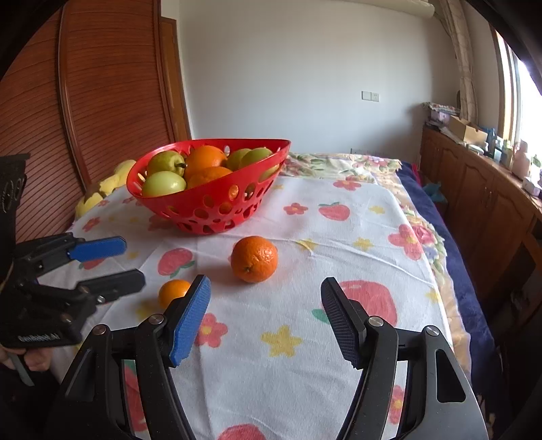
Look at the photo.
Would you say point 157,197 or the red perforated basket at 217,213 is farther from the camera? the red perforated basket at 217,213
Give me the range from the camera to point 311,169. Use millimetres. 1122 millimeters
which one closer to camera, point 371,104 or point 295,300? point 295,300
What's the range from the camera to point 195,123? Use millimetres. 2129 millimeters
